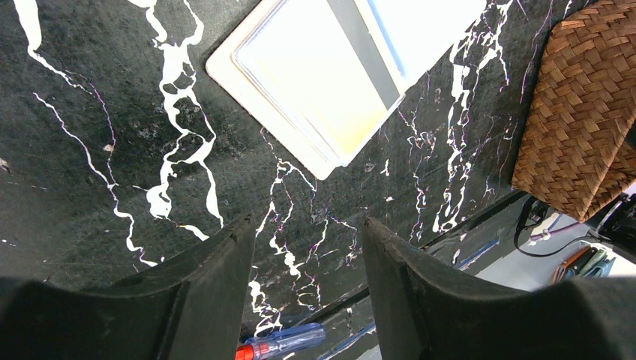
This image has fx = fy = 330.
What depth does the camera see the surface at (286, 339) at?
The camera is 11.3 in from the surface at (286, 339).
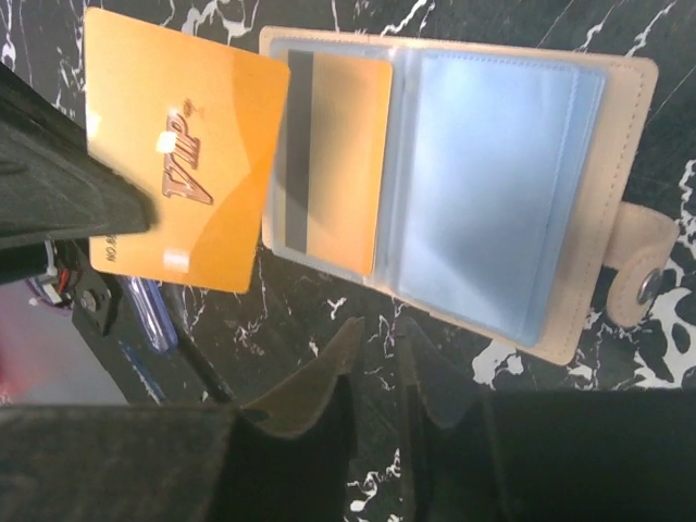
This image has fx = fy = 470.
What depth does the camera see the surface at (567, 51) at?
The camera is 5.5 in from the surface at (567, 51).
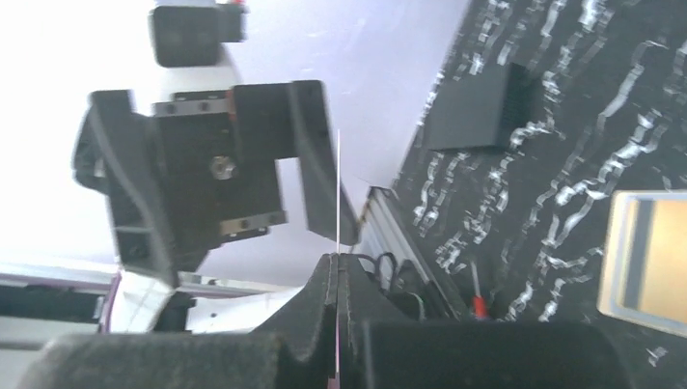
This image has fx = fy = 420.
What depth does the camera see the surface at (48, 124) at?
The camera is 25.4 in from the surface at (48, 124).
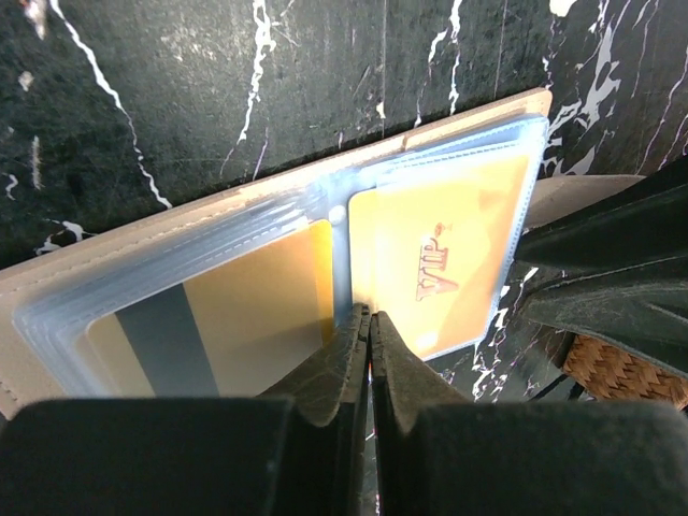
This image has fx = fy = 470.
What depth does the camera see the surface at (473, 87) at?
The camera is 4.9 in from the surface at (473, 87).
